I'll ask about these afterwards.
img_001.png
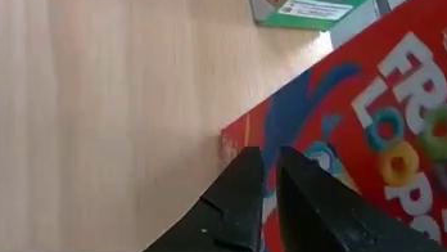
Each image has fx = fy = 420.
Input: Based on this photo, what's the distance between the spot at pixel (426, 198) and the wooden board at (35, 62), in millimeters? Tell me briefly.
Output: Approximately 130 mm.
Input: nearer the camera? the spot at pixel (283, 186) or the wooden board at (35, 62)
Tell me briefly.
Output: The spot at pixel (283, 186), it seems.
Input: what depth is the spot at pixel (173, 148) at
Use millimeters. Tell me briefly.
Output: About 158 mm from the camera.
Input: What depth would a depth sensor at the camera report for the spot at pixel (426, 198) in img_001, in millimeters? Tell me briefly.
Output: I'd estimate 78 mm.
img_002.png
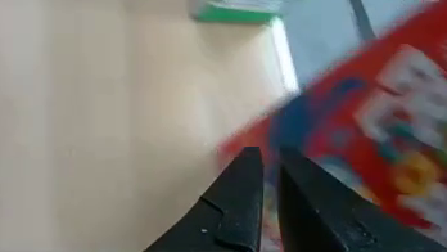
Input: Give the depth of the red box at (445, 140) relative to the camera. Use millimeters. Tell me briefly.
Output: Close to 78 mm.
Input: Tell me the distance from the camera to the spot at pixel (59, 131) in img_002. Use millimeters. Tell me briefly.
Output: Around 146 mm.
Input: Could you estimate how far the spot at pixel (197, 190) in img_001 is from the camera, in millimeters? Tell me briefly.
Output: Roughly 157 mm from the viewpoint.
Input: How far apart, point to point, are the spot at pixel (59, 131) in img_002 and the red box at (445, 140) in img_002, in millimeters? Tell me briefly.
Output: About 119 mm, straight-line.
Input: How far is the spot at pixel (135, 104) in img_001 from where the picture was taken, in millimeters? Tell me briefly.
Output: The depth is 157 mm.
